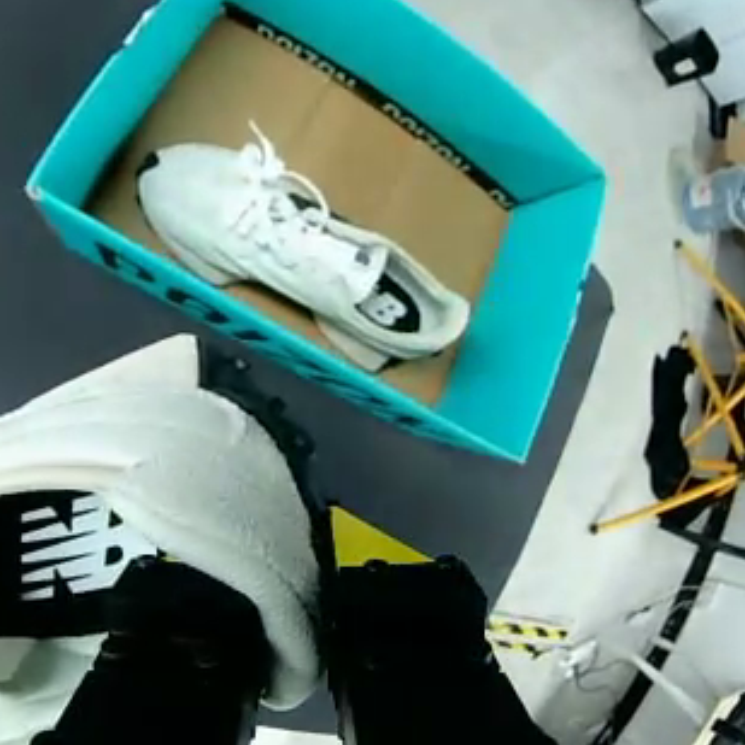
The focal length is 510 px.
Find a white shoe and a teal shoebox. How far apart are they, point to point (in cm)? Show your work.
White shoe: pixel (239, 218), depth ≈ 37.7 cm
Teal shoebox: pixel (321, 8), depth ≈ 39.3 cm
Difference across the image ≈ 21.4 cm
Depth difference = 39.3 − 37.7 = 1.6 cm
Straight-line distance = √(difference across the image² + depth difference²) = √(21.4² + 1.6²) = 21.5 cm
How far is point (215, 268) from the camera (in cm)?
42.1
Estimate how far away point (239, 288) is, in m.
0.455
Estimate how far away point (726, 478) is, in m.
1.413
